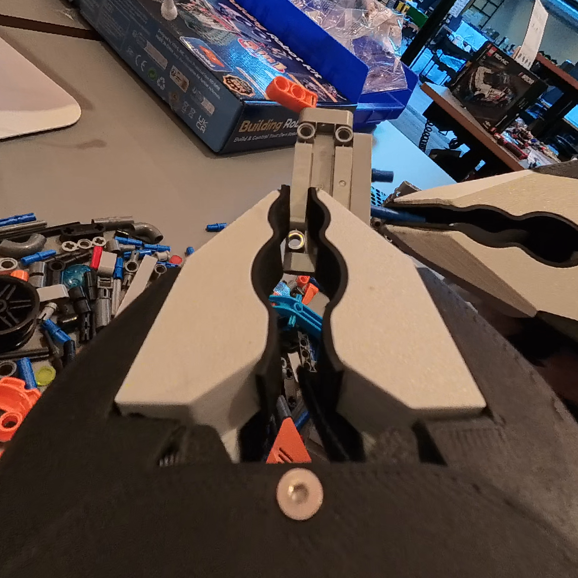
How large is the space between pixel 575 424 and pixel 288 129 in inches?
14.99

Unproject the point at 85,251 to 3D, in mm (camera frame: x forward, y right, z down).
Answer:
(218, -116, -23)

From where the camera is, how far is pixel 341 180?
0.470 feet

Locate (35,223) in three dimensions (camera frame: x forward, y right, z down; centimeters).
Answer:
(21.0, -14.1, -3.8)

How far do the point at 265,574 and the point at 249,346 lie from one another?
0.120 feet

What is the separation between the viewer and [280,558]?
49 millimetres

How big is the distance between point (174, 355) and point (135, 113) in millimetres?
317

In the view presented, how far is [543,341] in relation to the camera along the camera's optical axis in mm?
160

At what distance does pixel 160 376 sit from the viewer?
0.238 feet

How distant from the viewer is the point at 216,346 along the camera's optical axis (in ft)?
0.253

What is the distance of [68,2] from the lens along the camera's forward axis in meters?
0.375

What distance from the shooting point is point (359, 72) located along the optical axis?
43.8 centimetres

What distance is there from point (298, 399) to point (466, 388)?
0.553 ft

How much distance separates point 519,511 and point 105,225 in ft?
0.783

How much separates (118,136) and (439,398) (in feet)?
1.023

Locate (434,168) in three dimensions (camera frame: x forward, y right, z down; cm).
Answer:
(64.3, 26.5, -22.1)

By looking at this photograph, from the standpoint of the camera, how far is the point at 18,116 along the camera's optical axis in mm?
248

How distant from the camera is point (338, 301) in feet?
0.299
